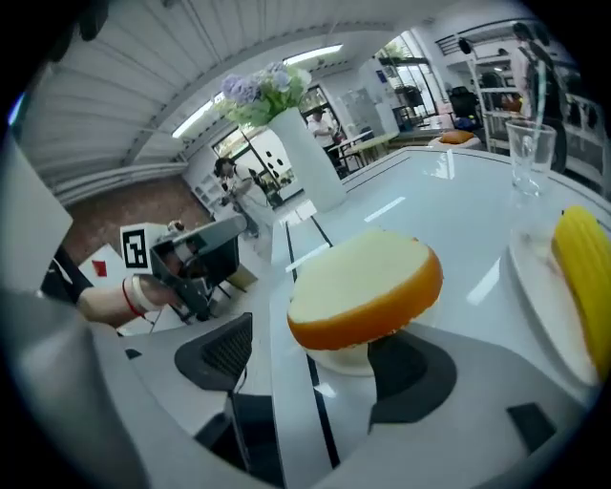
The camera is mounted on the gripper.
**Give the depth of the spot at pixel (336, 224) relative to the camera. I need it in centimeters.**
The depth is 27.9cm.

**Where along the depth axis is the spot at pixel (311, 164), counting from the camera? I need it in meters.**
I'd estimate 0.280m.

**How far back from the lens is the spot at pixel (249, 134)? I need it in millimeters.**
Looks like 3234mm.

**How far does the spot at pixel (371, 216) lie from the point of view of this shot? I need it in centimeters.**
The spot at pixel (371, 216) sits about 23.9cm away.

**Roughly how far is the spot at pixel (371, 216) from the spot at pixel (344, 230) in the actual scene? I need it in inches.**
About 2.2in apart.

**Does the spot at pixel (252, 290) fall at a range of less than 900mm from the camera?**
No.

